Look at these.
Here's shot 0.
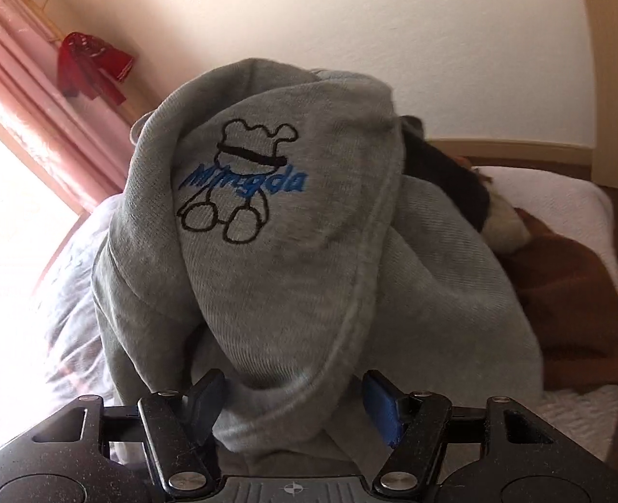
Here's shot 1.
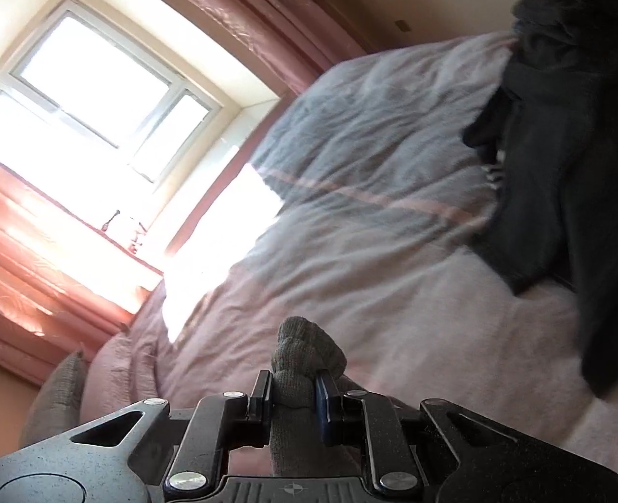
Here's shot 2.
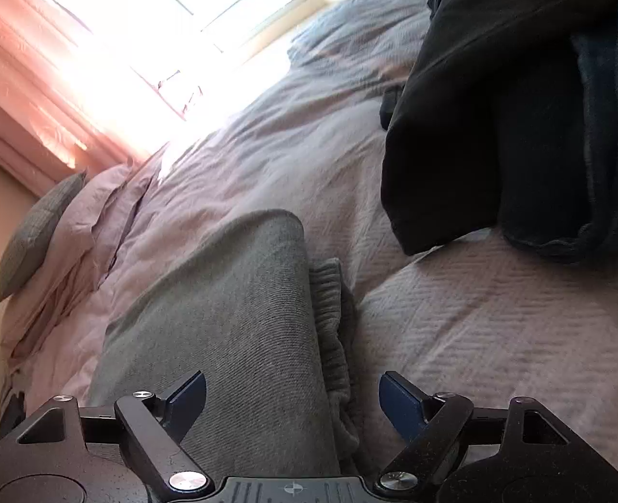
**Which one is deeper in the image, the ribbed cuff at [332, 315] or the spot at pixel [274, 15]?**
the spot at pixel [274, 15]

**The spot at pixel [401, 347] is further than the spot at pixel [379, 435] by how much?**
approx. 1.2 inches

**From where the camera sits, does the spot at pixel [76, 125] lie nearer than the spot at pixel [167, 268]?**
no

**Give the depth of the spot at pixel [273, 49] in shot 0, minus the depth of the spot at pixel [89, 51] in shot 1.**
-25.6 inches

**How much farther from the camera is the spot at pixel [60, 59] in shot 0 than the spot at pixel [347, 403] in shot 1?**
44.5 inches

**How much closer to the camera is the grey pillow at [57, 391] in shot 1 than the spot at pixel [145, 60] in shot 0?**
29.4 inches

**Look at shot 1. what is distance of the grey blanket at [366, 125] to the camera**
approx. 33.2 inches

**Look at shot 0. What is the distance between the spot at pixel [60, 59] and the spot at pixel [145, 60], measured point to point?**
approx. 17.8 inches

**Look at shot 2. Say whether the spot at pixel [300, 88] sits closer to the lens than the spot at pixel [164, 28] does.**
yes

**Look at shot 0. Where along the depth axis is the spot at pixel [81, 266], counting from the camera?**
approx. 36.1 inches

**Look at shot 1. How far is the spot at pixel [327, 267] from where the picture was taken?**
approx. 26.2 inches

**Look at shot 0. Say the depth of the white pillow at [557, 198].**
approx. 11.6 inches

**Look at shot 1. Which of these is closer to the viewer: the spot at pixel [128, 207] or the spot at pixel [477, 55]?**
the spot at pixel [477, 55]

